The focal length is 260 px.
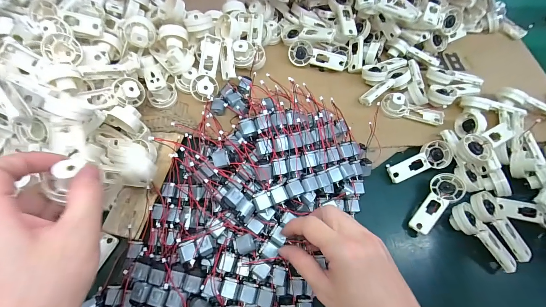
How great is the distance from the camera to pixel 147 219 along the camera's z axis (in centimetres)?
31.6

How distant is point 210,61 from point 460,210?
0.395m

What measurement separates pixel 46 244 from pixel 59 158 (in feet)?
0.242

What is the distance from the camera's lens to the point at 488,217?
0.330 meters

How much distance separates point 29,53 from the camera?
0.981 ft

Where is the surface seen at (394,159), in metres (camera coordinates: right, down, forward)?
(0.184, 0.009, 0.390)

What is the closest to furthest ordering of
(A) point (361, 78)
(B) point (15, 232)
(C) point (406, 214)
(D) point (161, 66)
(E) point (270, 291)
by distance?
(B) point (15, 232) < (E) point (270, 291) < (C) point (406, 214) < (D) point (161, 66) < (A) point (361, 78)

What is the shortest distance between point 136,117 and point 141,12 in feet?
0.653

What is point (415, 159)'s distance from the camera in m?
0.366

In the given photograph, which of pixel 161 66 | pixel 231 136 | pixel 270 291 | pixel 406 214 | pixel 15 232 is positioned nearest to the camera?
pixel 15 232

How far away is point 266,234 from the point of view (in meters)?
0.293

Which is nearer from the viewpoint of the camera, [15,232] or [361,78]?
[15,232]

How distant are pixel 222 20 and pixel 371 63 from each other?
0.809 ft

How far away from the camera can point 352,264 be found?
0.687 ft

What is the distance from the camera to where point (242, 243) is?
0.278m

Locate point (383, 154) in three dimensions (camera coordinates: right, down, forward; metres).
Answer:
(0.166, 0.002, 0.385)

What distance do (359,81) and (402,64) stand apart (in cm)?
8.2

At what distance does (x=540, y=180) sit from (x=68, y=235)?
52.8 centimetres

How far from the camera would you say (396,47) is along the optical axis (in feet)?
1.459

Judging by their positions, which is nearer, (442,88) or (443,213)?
(443,213)

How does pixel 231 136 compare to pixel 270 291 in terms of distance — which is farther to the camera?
pixel 231 136

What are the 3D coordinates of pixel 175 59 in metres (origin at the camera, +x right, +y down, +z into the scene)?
(-0.137, -0.132, 0.361)

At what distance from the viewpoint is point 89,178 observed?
19.1 centimetres
